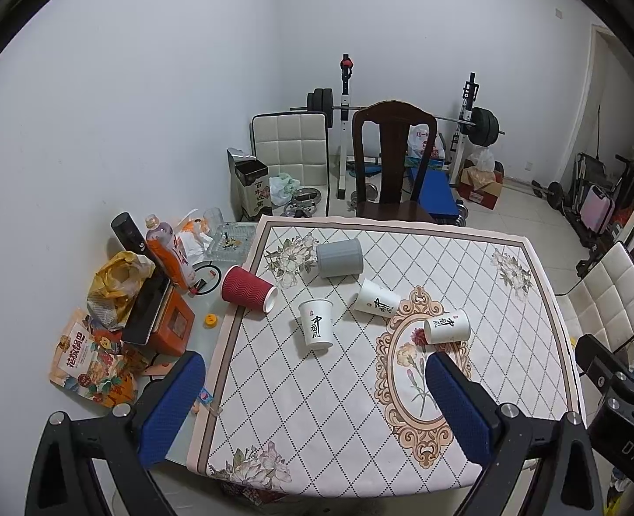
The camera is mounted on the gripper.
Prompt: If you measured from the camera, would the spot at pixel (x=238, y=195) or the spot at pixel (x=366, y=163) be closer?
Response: spot at pixel (x=238, y=195)

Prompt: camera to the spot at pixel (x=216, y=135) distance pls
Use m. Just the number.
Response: 1.0

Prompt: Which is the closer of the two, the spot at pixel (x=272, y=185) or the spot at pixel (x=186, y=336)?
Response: spot at pixel (x=186, y=336)

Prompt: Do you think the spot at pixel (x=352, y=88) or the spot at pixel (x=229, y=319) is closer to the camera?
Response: spot at pixel (x=229, y=319)

